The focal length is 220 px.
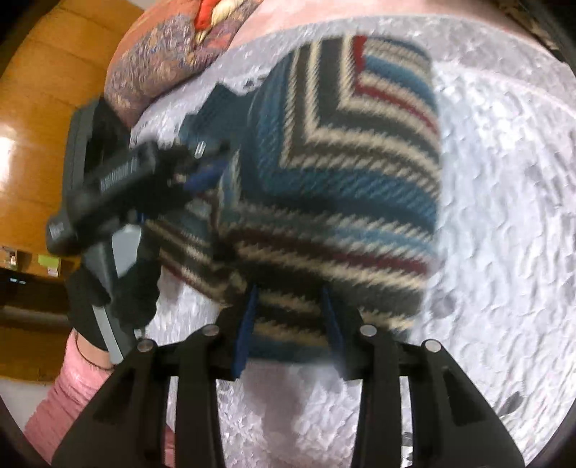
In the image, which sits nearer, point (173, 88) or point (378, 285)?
point (378, 285)

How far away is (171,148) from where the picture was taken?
94 mm

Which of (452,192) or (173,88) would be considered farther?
(173,88)

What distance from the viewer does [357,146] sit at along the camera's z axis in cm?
11.4

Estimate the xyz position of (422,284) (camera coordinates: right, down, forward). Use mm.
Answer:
(81, 29, 113)

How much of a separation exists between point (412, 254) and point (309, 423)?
0.174m

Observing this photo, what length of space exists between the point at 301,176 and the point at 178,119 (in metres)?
0.413

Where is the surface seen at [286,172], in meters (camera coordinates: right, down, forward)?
(-0.002, -0.038, 0.127)

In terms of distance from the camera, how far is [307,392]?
157 mm

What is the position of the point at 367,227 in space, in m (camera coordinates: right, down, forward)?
(0.042, -0.005, 0.115)

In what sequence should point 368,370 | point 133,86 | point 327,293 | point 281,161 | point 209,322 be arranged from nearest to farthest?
point 368,370 → point 327,293 → point 281,161 → point 209,322 → point 133,86

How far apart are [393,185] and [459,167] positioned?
3.56 inches

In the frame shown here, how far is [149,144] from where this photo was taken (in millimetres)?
87

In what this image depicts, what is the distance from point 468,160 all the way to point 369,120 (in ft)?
0.346

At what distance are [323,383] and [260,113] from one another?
0.699 feet

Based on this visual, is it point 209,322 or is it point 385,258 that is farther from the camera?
point 209,322

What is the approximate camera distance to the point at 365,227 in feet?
0.378

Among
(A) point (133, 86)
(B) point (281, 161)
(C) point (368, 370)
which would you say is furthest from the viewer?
(A) point (133, 86)

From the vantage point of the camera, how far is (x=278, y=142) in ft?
0.420

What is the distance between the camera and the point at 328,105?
118mm

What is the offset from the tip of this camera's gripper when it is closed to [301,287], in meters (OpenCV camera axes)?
(0.006, -0.006, -0.001)

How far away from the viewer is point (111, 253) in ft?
0.385

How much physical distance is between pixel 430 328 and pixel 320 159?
0.448 feet

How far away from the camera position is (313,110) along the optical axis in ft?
0.395

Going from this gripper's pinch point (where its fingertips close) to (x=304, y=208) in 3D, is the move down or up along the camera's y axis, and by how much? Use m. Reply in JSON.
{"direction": "up", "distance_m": 0.052}

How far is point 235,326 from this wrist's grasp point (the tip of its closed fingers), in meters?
0.052

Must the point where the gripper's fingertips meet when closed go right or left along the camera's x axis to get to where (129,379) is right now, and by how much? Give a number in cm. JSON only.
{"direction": "left", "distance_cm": 5.6}
